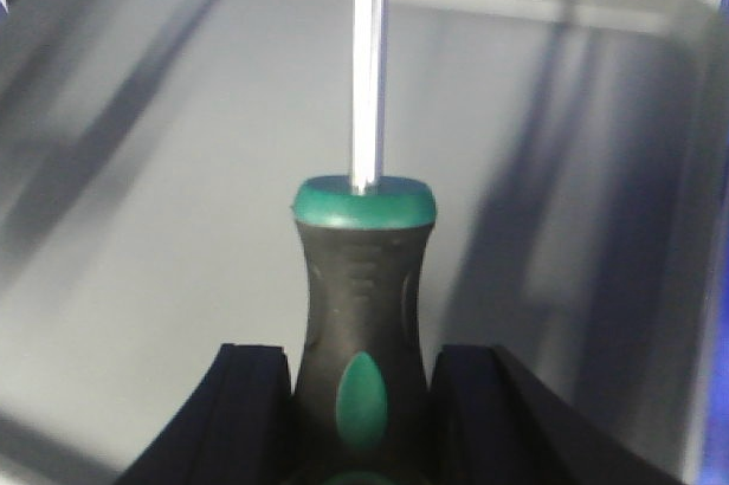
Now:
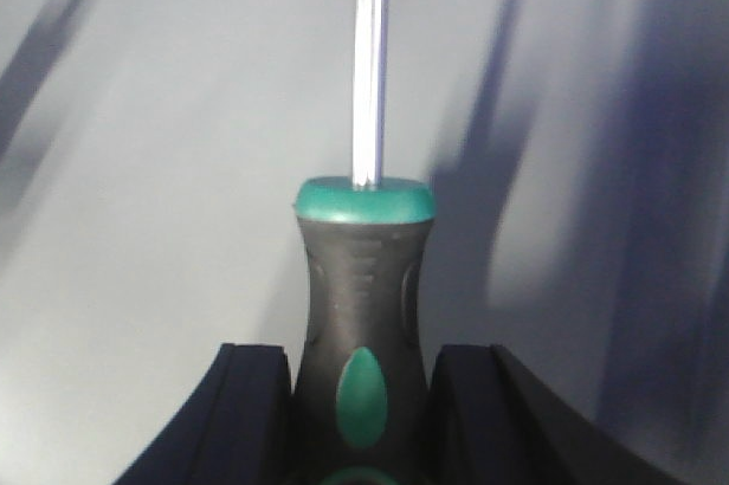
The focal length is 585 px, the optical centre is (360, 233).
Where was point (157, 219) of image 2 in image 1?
[218, 236]
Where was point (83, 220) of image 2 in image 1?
[155, 235]
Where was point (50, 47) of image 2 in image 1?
[129, 94]
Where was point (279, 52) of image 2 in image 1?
[322, 106]
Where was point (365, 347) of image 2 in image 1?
moved
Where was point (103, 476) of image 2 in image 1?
hidden
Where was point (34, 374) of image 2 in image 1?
[112, 359]
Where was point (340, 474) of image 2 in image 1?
moved
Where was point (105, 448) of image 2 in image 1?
hidden
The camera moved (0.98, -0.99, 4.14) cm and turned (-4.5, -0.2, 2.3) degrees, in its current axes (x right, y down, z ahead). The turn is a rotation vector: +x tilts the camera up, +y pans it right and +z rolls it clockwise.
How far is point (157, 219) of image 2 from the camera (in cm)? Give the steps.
Match in image 1: (218, 236)
Lens distortion: small
With the camera's turn undone = (218, 236) rotated by (4.5, 0.2, -2.3) degrees = (219, 196)
Disparity in x = 219 - 157 = 62 px
Pixels from centre = 219 - 360 = -141 px
Depth = (focal length * move right - pixels from centre * move ahead) / disparity = (585 * 0.98 - (-141) * 4.14) / 62 = (573.3 - (-583.74)) / 62 = 1157.04 / 62 = 18.7 cm
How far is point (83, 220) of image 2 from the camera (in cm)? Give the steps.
Match in image 1: (155, 235)
Lens distortion: small
With the camera's turn undone = (155, 235) rotated by (4.5, 0.2, -2.3) degrees = (156, 197)
Disparity in x = 156 - 83 = 73 px
Pixels from centre = 156 - 360 = -204 px
Depth = (focal length * move right - pixels from centre * move ahead) / disparity = (585 * 0.98 - (-204) * 4.14) / 73 = (573.3 - (-844.56)) / 73 = 1417.86 / 73 = 19.4 cm
